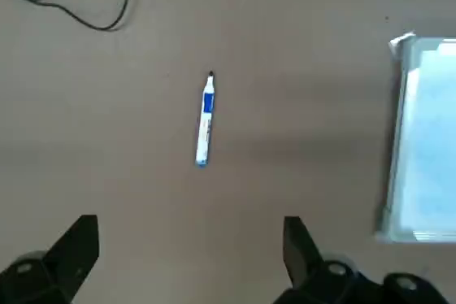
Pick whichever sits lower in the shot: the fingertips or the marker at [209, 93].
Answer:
The fingertips.
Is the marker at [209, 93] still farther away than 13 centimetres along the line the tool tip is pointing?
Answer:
Yes.
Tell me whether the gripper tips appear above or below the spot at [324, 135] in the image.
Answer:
Below.
